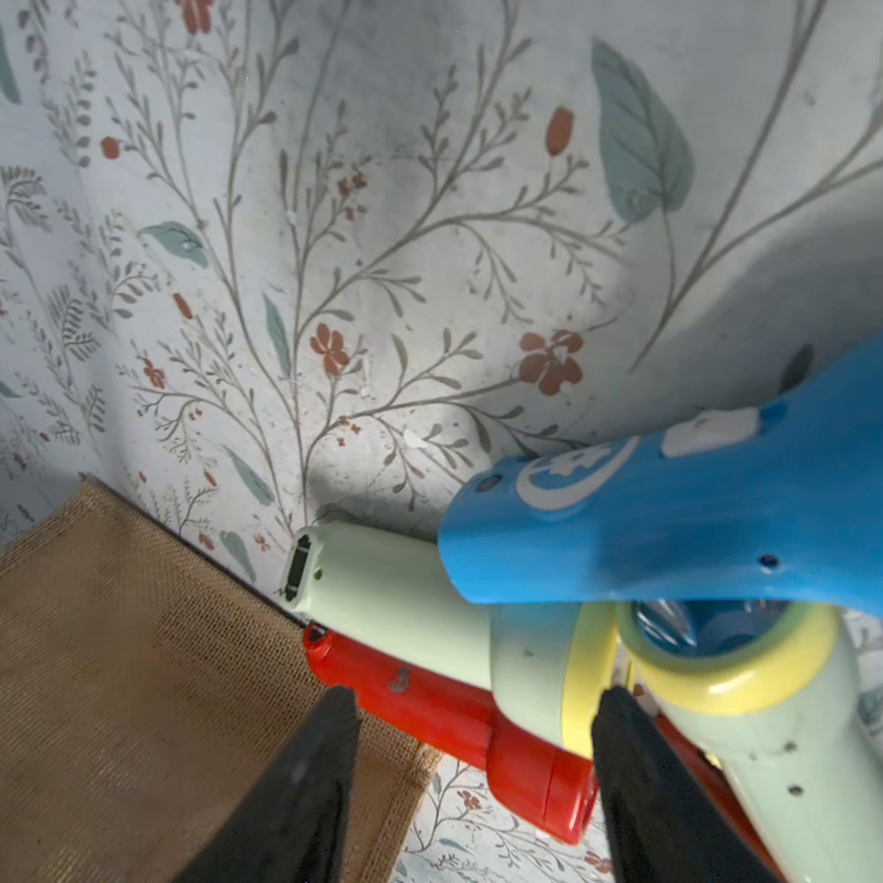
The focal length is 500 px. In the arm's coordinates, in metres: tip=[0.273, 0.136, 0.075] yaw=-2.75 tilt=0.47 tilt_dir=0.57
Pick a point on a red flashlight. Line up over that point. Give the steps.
Red flashlight: at (486, 734)
Going straight down, the gripper lands at: (542, 595)
Error right in the image ≈ -0.017 m
Error up in the image ≈ -0.078 m
Image right, in the arm's axes = (cos(yaw), sin(yaw)) = (cos(-2.75), sin(-2.75)) = (-0.924, -0.382)
Image up, in the arm's axes = (-sin(yaw), cos(yaw)) = (0.382, -0.924)
Move = error right × image right + error up × image up = -0.017 × (-0.924, -0.382) + (-0.078) × (0.382, -0.924) = (-0.014, 0.079) m
New position = tip + move = (0.273, 0.136) + (-0.014, 0.079) = (0.259, 0.215) m
Length of the move = √((-0.014)² + 0.079²) = 0.080 m
Lined up already (within 0.02 m)? 0.080 ≥ 0.02, so no
